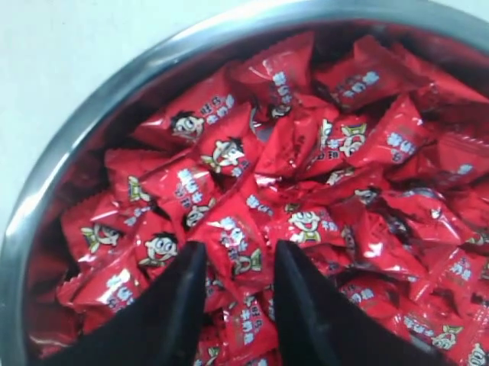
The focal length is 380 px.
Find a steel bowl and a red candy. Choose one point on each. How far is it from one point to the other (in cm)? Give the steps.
Steel bowl: at (448, 37), depth ≈ 12.2 cm
Red candy: at (370, 75), depth ≈ 12.8 cm
Gap in the image plane ≈ 2.5 cm
Depth gap = 12.8 - 12.2 = 0.6 cm
Straight-line distance = sqrt(gap in the image plane^2 + depth gap^2) = sqrt(2.5^2 + 0.6^2) = 2.6 cm
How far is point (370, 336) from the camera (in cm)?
6.9
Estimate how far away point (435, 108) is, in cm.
14.1
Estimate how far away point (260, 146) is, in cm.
14.4
